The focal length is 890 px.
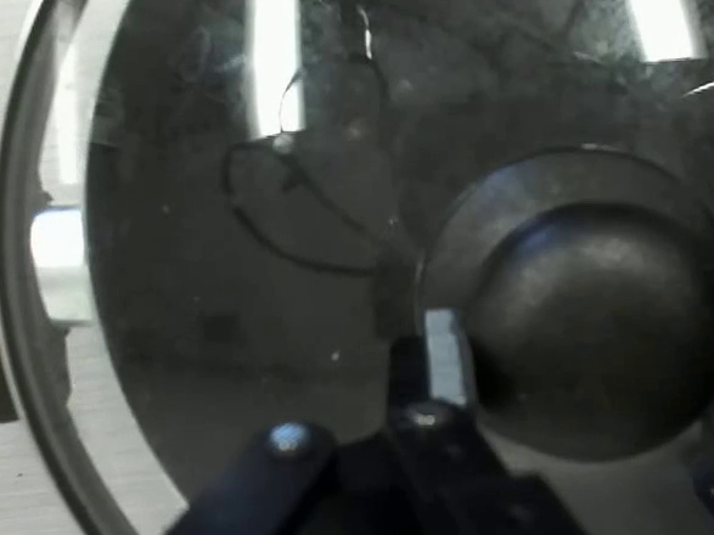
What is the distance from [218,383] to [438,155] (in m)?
0.077

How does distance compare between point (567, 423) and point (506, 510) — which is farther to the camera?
point (567, 423)

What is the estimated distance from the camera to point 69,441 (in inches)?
8.67

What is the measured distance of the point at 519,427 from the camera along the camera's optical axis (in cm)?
15.8

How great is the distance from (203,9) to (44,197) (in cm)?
5.8

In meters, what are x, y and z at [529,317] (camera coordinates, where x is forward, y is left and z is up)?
(0.156, -0.031, -0.009)

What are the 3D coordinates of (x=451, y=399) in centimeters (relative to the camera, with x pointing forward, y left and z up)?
(13.2, -1.4, -2.0)

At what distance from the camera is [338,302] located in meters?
0.210

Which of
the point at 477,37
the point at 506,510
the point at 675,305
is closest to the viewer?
the point at 506,510

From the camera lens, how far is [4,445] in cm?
37.3

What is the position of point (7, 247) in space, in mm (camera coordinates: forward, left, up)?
(214, 81, 5)

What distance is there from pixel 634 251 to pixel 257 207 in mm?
91

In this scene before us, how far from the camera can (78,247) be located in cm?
21.7

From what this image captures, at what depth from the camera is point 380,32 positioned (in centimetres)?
19.7

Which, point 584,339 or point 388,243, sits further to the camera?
point 388,243

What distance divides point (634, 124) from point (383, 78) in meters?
0.057

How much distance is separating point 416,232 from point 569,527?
116mm

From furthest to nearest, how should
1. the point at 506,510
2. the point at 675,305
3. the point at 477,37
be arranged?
the point at 477,37, the point at 675,305, the point at 506,510

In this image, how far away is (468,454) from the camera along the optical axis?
116 millimetres

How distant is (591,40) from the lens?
0.631 ft

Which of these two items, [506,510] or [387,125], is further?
[387,125]

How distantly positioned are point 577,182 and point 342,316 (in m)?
0.070

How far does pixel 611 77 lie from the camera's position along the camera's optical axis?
0.633 ft
